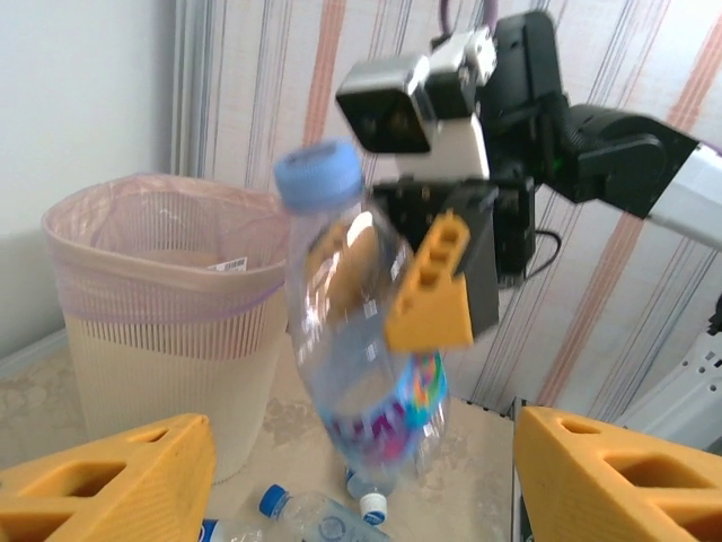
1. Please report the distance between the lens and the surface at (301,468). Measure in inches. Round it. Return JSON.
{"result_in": 23}
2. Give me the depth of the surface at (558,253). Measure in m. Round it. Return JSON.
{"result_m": 0.70}
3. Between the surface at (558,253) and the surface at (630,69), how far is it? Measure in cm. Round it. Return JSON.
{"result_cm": 27}
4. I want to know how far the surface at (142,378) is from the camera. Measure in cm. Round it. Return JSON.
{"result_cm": 44}
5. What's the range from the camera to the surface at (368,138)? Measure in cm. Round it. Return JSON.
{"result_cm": 23}
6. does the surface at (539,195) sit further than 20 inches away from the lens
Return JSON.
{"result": true}
